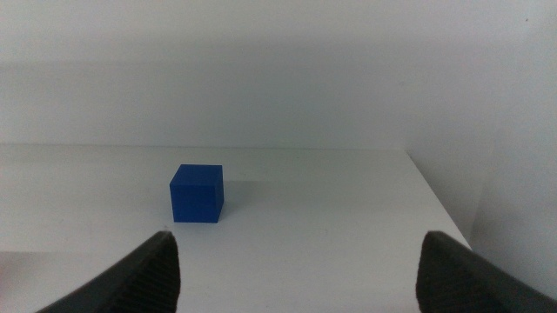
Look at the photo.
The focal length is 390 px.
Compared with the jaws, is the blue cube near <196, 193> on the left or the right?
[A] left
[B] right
A
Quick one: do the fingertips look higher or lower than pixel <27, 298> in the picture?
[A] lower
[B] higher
B
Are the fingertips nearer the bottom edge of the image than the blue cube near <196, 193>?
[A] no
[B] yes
B
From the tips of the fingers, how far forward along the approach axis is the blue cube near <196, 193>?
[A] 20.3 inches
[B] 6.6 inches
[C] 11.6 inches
C
